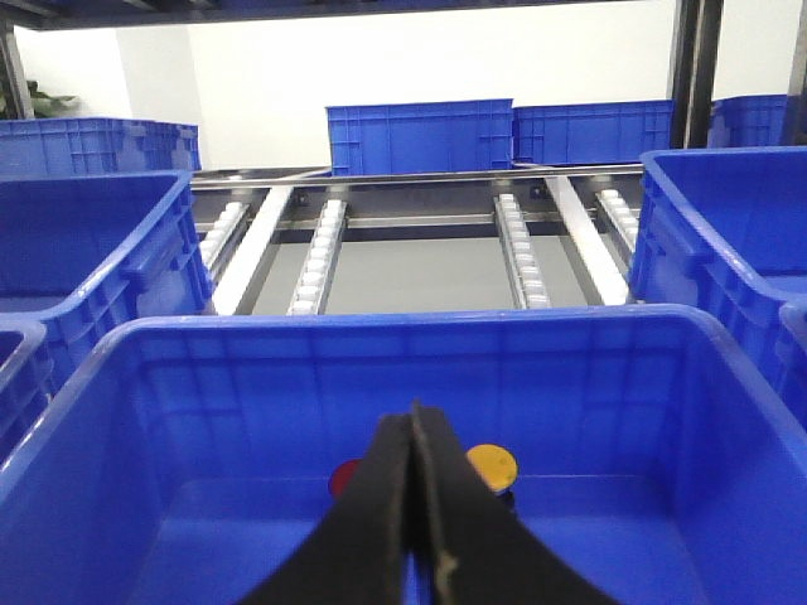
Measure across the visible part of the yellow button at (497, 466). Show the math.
Real span ≈ 3.6 cm
Opposite edges: (480, 444), (511, 484)
Span in pixels = sqrt((511 - 480)^2 + (484 - 444)^2) = 51 px
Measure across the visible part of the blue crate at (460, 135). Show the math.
Real span ≈ 42.4 cm
Opposite edges: (331, 142), (511, 133)
Span in pixels = sqrt((511 - 331)^2 + (142 - 133)^2) = 180 px
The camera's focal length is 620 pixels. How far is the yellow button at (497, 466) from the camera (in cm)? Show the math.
Depth = focal length * real span / span in pixels = 620 * 3.6 / 51 = 43.8 cm
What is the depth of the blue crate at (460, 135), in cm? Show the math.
Depth = focal length * real span / span in pixels = 620 * 42.4 / 180 = 146.0 cm
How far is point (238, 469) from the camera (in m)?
0.524
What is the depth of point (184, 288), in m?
0.711
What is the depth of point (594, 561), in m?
0.453
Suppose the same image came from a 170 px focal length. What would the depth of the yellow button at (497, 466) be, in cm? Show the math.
Depth = focal length * real span / span in pixels = 170 * 3.6 / 51 = 12.0 cm
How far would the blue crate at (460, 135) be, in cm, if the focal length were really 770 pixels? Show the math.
Depth = focal length * real span / span in pixels = 770 * 42.4 / 180 = 181.4 cm
